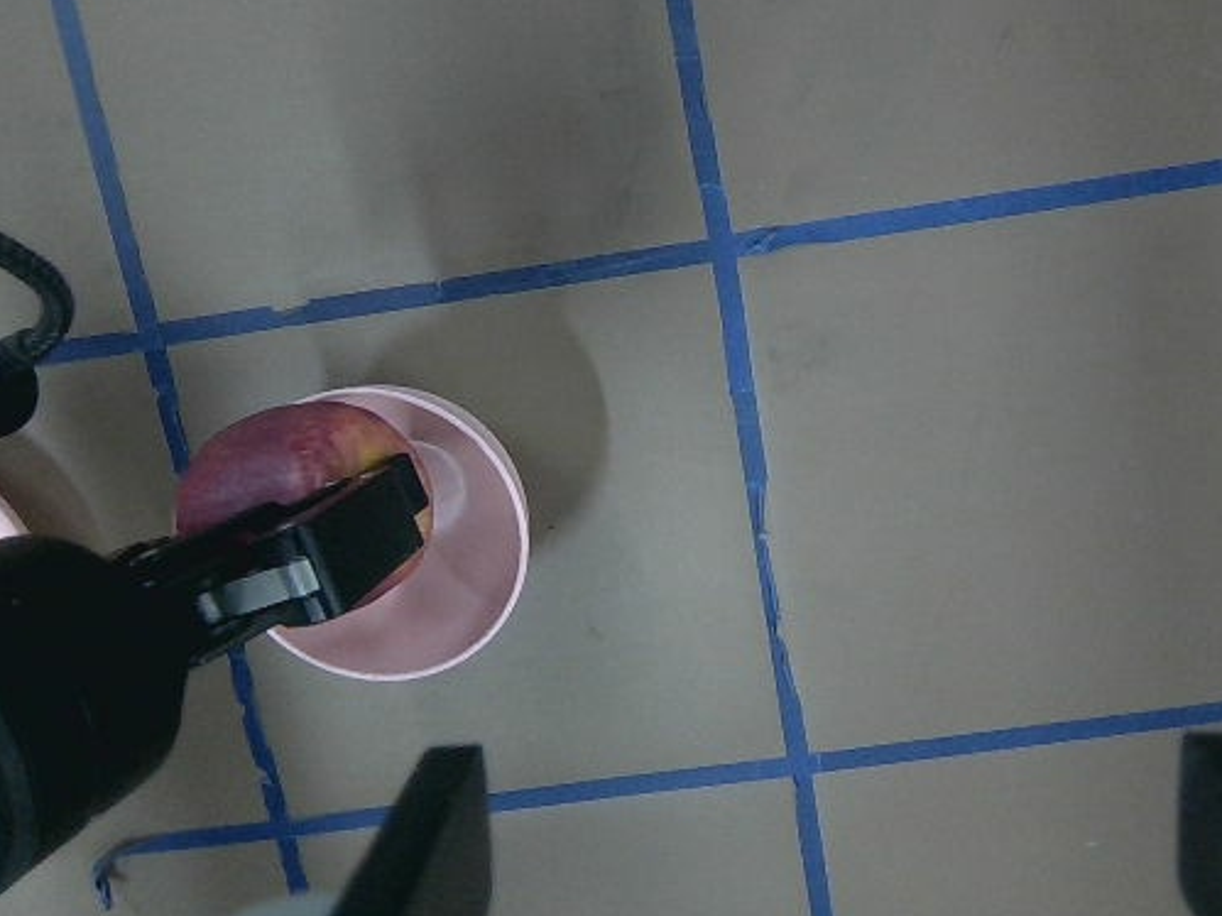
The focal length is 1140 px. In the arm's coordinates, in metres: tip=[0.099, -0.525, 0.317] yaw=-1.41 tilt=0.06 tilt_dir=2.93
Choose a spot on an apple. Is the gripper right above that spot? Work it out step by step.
Apple: at (282, 451)
Spot straight below the gripper: (792, 374)
Offset right in the image ~ -0.162 m
Offset up in the image ~ 0.000 m
Image right, in the arm's axes = (cos(yaw), sin(yaw)) = (cos(-1.41), sin(-1.41)) = (0.160, -0.987)
Image up, in the arm's axes = (-sin(yaw), cos(yaw)) = (0.987, 0.160)
Move = offset right * image right + offset up * image up = -0.162 * (0.160, -0.987) + 0.000 * (0.987, 0.160) = (-0.026, 0.160) m
New position = tip + move = (0.099, -0.525) + (-0.026, 0.160) = (0.073, -0.365) m
Distance to move = sqrt((-0.026)**2 + 0.160**2) = 0.162 m
Lined up (within 0.02 m)? 0.162 >= 0.02, so no
